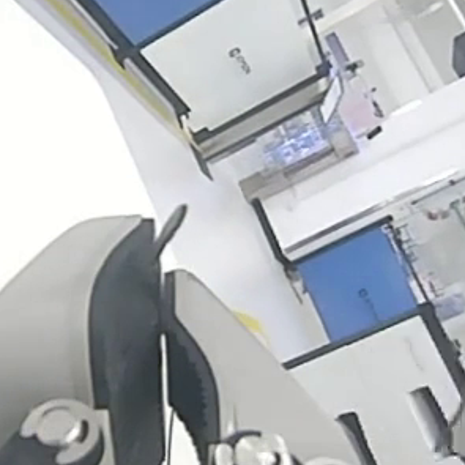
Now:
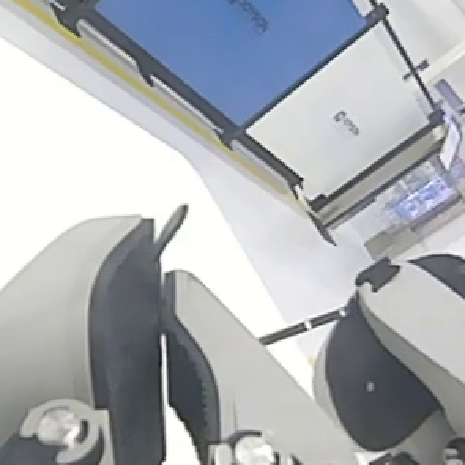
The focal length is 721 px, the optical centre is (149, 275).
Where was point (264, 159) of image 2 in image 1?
[154, 83]
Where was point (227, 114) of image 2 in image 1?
[123, 29]
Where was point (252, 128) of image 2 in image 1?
[147, 49]
